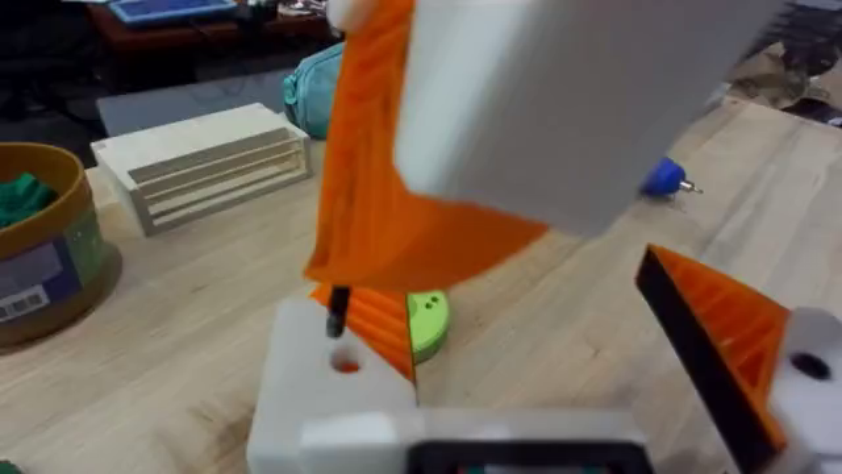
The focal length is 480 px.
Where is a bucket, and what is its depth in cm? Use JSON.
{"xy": [54, 249], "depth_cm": 32.2}
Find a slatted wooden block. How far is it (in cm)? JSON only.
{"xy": [188, 166], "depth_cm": 47.7}
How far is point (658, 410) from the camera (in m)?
0.334
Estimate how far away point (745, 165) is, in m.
0.639
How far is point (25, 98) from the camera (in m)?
2.224
